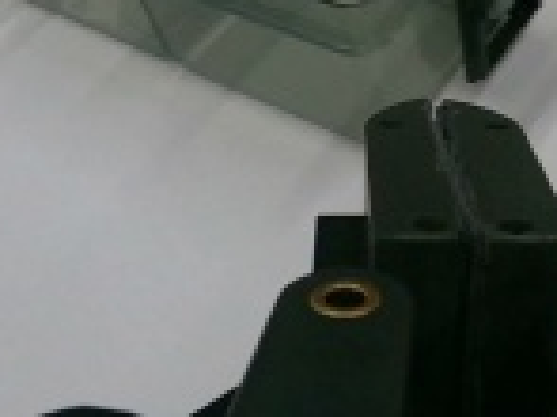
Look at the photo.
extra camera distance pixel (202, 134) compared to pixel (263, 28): 0.03 metres
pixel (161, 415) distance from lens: 0.15 metres
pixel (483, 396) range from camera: 0.09 metres
